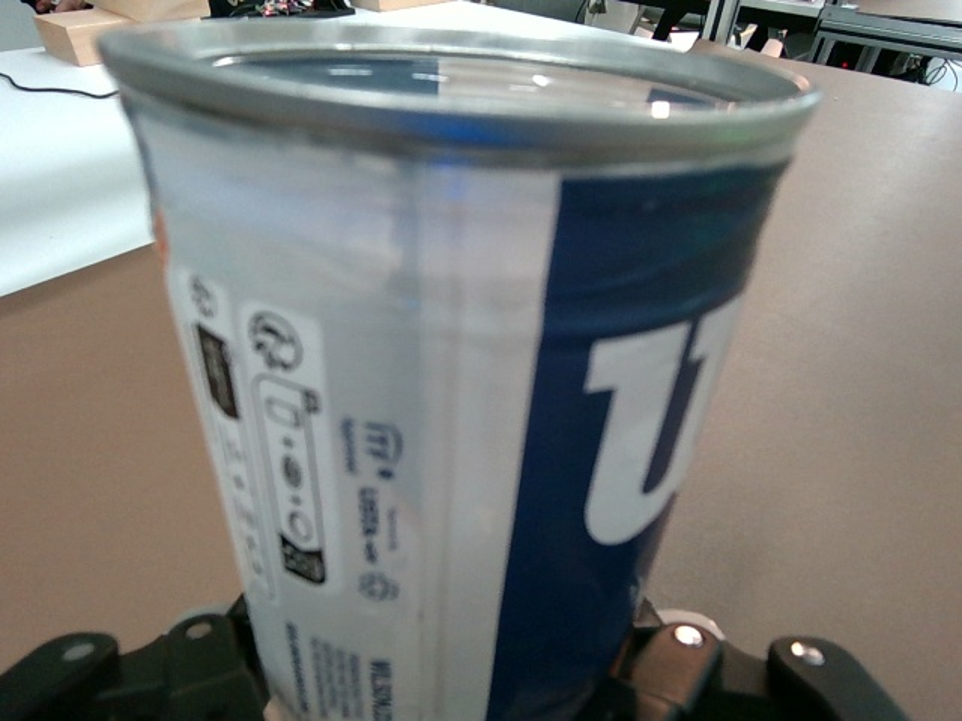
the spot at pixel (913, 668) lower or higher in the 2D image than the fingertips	lower
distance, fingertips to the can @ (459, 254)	13 cm
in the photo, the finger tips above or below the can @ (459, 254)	below
